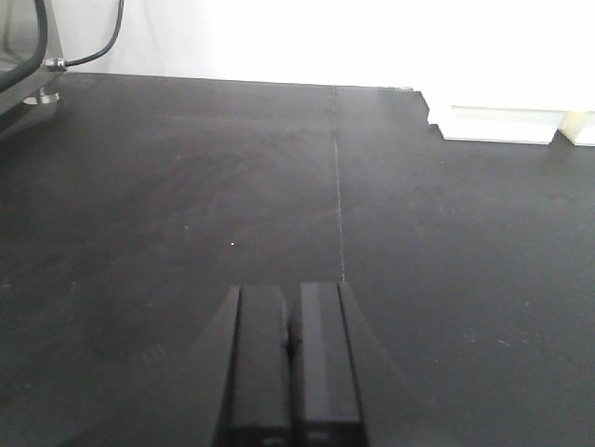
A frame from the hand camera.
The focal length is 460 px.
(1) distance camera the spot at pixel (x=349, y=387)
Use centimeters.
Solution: 7.7 cm
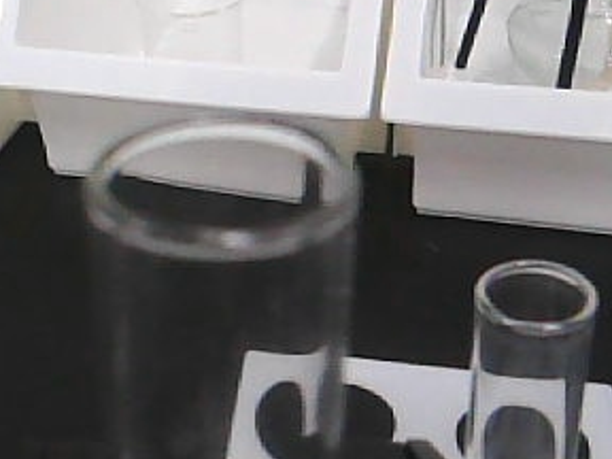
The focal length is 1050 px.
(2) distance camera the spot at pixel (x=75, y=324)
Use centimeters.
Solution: 36.7 cm
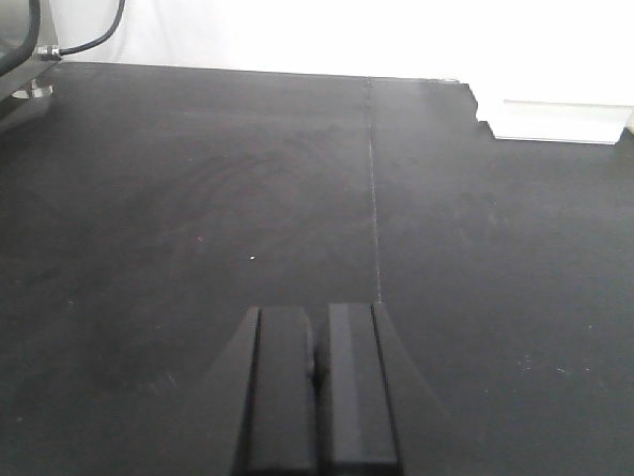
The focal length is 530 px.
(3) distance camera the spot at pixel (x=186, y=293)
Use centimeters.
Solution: 36.0 cm
